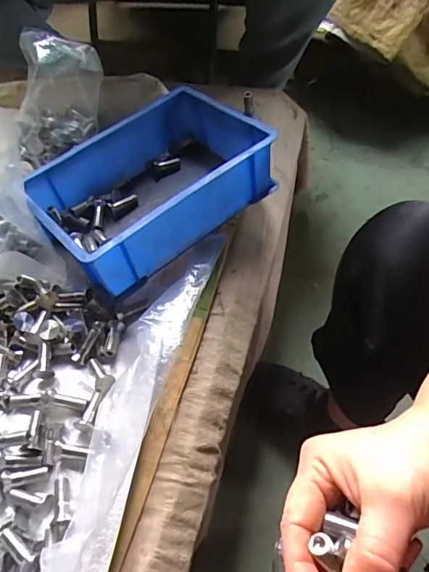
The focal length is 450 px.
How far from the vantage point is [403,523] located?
0.676 ft

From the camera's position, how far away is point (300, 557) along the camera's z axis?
0.220m

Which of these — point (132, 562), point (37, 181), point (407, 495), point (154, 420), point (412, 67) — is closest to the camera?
point (407, 495)

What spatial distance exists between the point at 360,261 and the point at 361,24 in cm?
71.6

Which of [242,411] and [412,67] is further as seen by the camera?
[412,67]

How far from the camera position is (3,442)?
38.1 centimetres

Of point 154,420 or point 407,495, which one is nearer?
point 407,495

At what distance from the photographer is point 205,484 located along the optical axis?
1.317 feet

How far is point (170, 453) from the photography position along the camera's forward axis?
0.395 meters

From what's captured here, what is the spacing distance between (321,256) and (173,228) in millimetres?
482

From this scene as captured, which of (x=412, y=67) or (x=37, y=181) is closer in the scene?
(x=37, y=181)

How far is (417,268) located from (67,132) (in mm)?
412

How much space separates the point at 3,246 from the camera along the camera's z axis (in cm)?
50.0

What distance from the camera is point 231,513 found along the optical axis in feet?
2.075

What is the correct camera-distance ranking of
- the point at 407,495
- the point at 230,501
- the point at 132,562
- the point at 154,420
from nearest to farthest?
the point at 407,495
the point at 132,562
the point at 154,420
the point at 230,501

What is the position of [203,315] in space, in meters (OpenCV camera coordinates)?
(-0.011, 0.030, 0.464)

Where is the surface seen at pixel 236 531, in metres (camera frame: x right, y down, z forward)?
(0.030, 0.339, 0.623)

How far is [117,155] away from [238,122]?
0.157 metres

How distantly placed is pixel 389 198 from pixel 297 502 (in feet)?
2.759

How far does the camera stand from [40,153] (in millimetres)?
532

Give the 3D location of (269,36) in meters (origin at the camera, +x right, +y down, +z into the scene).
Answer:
(0.093, -0.420, 0.761)

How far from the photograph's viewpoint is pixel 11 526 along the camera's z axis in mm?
352

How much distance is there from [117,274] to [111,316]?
49 millimetres
